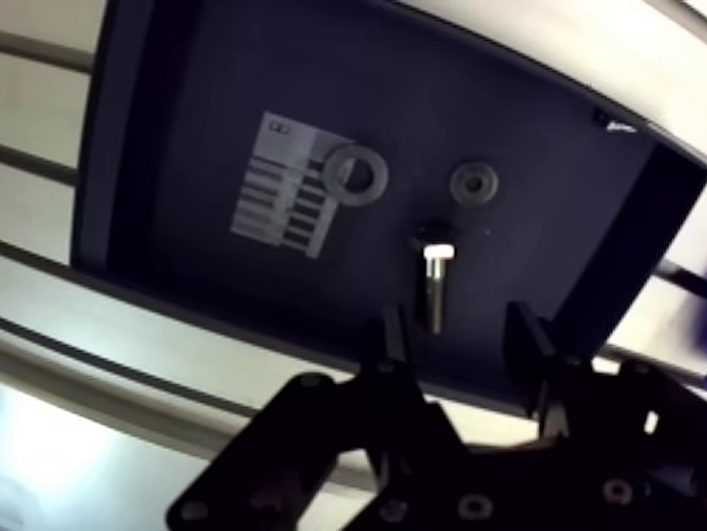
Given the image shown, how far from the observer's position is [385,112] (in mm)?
182

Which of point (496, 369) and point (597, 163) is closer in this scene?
point (597, 163)

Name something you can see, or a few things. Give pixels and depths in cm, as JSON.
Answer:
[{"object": "small nut", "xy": [477, 184], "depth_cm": 19.4}, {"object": "dark tray", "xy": [175, 154], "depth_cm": 19.1}, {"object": "white label", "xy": [284, 199], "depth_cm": 19.9}, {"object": "flat washer", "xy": [356, 171], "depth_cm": 19.3}]

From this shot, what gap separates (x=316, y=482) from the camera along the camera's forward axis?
12.3 centimetres

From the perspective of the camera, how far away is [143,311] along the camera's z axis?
238 millimetres

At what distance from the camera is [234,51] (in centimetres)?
17.2

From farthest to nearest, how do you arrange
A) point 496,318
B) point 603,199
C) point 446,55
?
1. point 496,318
2. point 603,199
3. point 446,55

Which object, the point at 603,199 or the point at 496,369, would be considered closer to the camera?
the point at 603,199

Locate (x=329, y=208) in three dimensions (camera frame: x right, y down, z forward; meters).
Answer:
(-0.009, -0.021, 0.201)

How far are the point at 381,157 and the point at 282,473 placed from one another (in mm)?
121

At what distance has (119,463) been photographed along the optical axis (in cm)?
27.8

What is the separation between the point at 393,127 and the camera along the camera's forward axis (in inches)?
7.27

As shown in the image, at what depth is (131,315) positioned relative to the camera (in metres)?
0.239

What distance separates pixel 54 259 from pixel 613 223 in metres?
0.244

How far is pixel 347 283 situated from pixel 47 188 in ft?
0.450

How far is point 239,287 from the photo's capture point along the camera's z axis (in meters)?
0.220

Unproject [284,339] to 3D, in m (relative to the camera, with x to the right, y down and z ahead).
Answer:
(-0.027, 0.028, 0.206)

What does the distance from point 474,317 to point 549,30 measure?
0.119m
